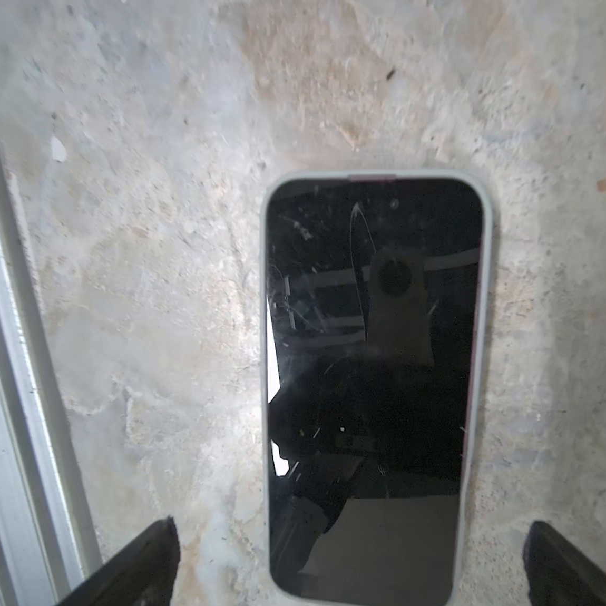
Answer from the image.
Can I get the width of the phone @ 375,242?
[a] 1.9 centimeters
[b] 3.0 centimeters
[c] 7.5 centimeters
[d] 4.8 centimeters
c
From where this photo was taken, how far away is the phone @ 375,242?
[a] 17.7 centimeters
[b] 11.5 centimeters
b
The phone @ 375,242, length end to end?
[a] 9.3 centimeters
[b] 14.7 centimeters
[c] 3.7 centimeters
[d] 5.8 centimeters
b
